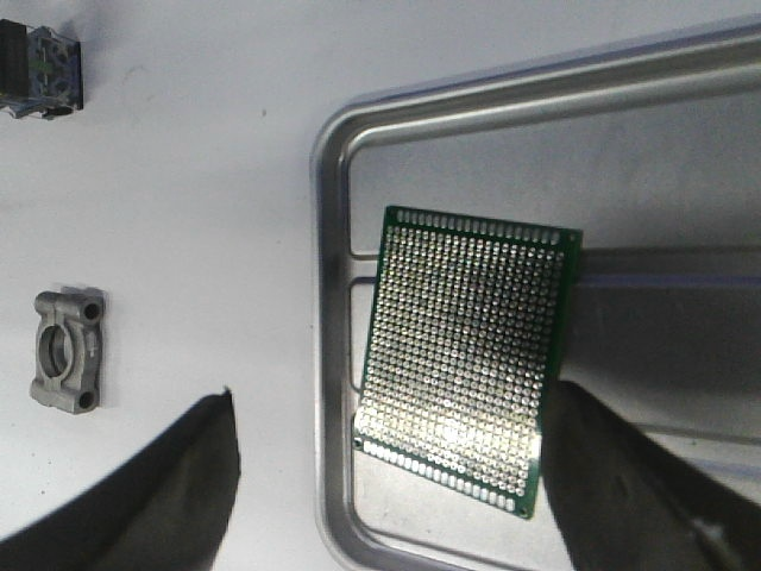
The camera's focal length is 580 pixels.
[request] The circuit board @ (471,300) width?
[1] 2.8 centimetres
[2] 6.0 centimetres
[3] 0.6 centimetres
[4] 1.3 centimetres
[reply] 2
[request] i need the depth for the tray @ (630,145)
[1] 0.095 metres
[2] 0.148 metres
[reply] 2
